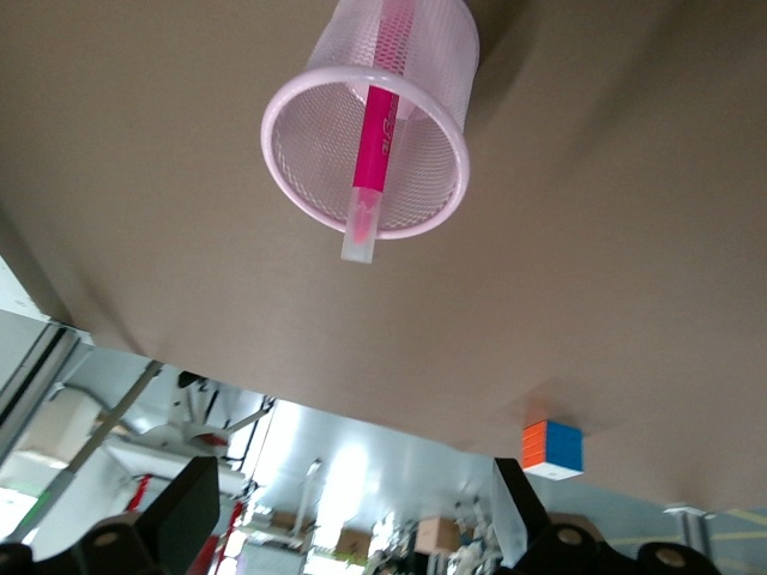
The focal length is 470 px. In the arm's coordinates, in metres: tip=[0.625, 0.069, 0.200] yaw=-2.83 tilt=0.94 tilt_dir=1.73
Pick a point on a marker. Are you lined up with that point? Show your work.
Marker: pixel (381, 132)
Going straight down, the gripper lands at: (415, 207)
Gap right in the picture ≈ -0.018 m
Gap up in the picture ≈ 0.032 m
Picture right, in the arm's axes = (cos(yaw), sin(yaw)) = (cos(-2.83), sin(-2.83)) = (-0.952, -0.307)
Picture up, in the arm's axes = (-sin(yaw), cos(yaw)) = (0.307, -0.952)
Move = gap right × picture right + gap up × picture up = -0.018 × (-0.952, -0.307) + 0.032 × (0.307, -0.952) = (0.027, -0.025) m
New position = tip + move = (0.625, 0.069) + (0.027, -0.025) = (0.652, 0.044) m
Length of the move = √(0.027² + (-0.025)²) = 0.037 m
Lined up (within 0.02 m)? 0.037 ≥ 0.02, so no
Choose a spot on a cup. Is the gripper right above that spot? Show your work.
Cup: pixel (438, 54)
Going straight down, the gripper lands at: (415, 207)
Gap right in the picture ≈ 0.004 m
Gap up in the picture ≈ 0.067 m
Picture right, in the arm's axes = (cos(yaw), sin(yaw)) = (cos(-2.83), sin(-2.83)) = (-0.952, -0.307)
Picture up, in the arm's axes = (-sin(yaw), cos(yaw)) = (0.307, -0.952)
Move = gap right × picture right + gap up × picture up = 0.004 × (-0.952, -0.307) + 0.067 × (0.307, -0.952) = (0.017, -0.065) m
New position = tip + move = (0.625, 0.069) + (0.017, -0.065) = (0.642, 0.004) m
Length of the move = √(0.017² + (-0.065)²) = 0.067 m
Lined up (within 0.02 m)? 0.067 ≥ 0.02, so no
